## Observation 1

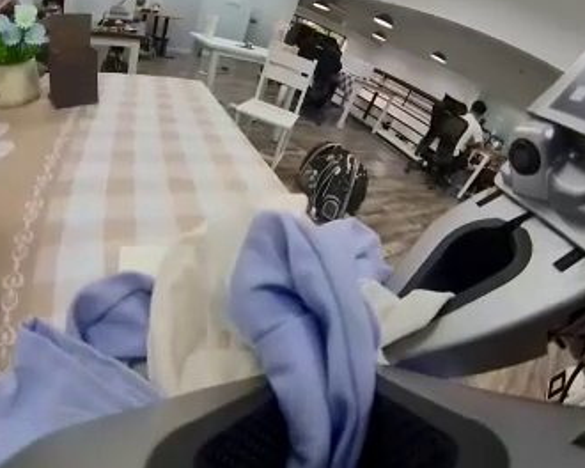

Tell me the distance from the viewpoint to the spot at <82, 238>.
0.21 m
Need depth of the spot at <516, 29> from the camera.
2.07 m
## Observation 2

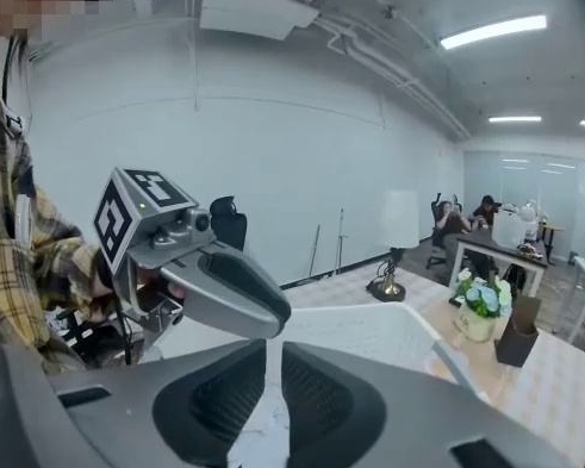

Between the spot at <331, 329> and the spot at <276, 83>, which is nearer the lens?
the spot at <331, 329>
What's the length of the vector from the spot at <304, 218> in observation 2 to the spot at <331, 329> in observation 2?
1.73 m
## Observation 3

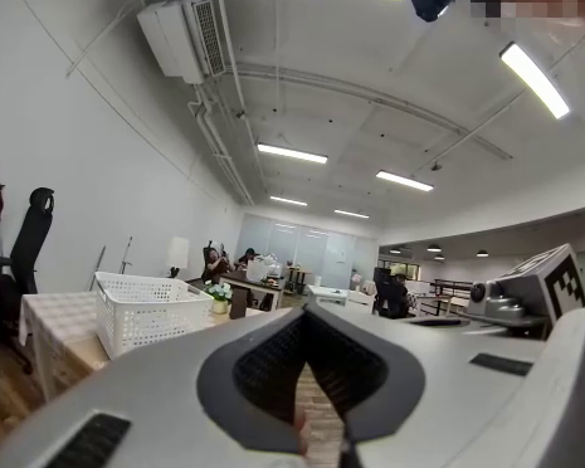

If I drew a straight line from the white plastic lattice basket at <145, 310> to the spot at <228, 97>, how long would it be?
3.30 m
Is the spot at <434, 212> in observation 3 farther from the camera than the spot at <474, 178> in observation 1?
yes
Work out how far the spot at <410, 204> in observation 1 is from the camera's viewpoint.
2.38 m
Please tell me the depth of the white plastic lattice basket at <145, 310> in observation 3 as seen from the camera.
0.41 m
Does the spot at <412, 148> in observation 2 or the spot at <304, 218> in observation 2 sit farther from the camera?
the spot at <412, 148> in observation 2
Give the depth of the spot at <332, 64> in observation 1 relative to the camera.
2.84 m
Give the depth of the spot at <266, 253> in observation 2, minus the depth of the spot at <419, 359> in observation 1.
1.71 m
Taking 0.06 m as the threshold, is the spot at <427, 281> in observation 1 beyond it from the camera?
yes
